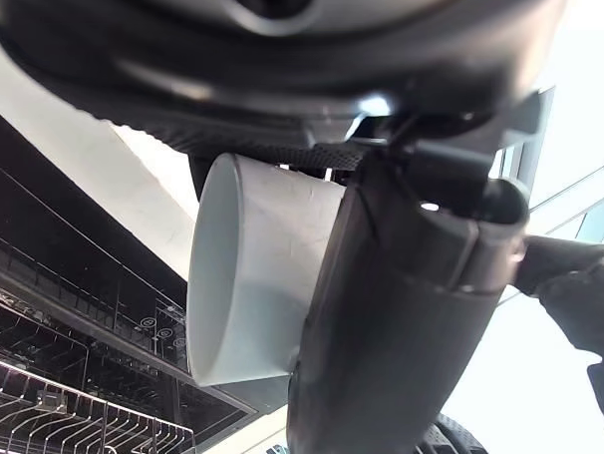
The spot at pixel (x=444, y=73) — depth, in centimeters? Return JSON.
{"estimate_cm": 4.5}
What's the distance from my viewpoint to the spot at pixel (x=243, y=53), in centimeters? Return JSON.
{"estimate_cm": 4.5}
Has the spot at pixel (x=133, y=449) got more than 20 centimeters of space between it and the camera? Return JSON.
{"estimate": true}
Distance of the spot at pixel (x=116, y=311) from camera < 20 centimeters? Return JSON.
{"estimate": false}
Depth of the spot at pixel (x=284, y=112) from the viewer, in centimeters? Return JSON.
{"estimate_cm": 5.3}
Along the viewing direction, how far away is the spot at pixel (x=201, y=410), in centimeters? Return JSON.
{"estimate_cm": 50.0}
